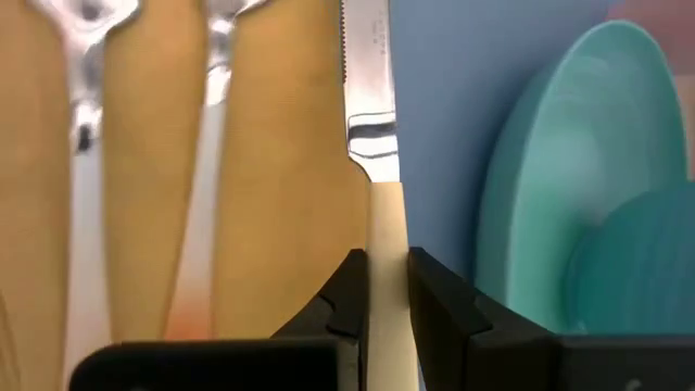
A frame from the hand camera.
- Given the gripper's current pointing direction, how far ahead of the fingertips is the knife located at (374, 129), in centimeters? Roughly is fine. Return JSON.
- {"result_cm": 1}
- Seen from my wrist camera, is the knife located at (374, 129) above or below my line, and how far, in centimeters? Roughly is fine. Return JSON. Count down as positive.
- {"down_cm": -4}
